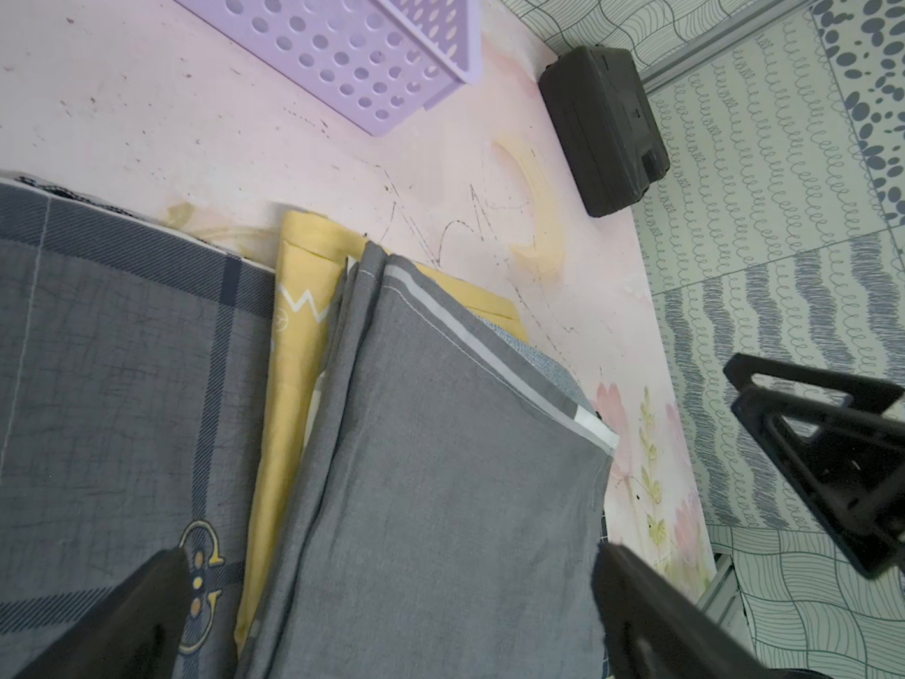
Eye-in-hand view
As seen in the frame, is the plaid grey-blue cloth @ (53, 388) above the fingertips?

Yes.

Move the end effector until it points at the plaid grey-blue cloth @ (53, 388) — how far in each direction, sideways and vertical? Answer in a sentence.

Before approaching the plaid grey-blue cloth @ (53, 388), the arm must first move 11.5 cm to the left and 0.6 cm up.

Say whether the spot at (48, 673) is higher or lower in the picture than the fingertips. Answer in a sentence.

The spot at (48, 673) is lower in the picture.

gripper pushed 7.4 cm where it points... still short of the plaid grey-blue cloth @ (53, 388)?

no

